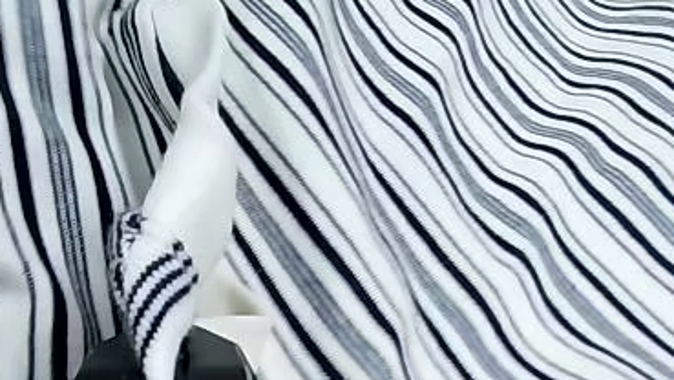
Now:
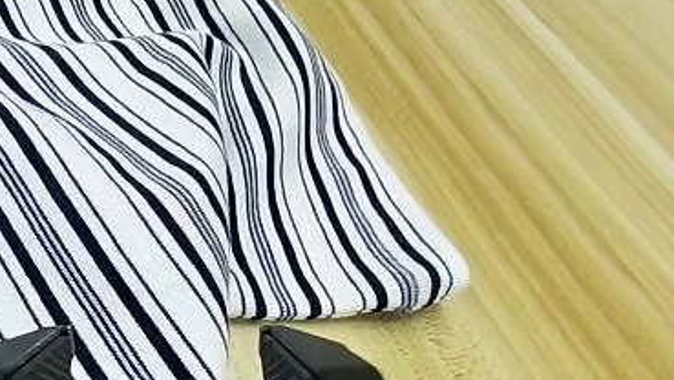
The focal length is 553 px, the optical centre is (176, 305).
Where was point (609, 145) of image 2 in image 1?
out of view
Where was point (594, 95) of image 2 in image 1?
out of view
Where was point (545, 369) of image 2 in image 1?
out of view
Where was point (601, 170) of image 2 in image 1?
out of view
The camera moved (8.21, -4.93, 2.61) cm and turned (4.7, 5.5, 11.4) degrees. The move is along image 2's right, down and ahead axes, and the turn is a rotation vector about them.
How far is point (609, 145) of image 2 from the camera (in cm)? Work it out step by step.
Same point in image 1: out of view, so can't triangulate
Depth by eye ≈ 24.1 cm
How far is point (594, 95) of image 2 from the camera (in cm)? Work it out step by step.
Same point in image 1: out of view, so can't triangulate
Depth by eye ≈ 26.0 cm
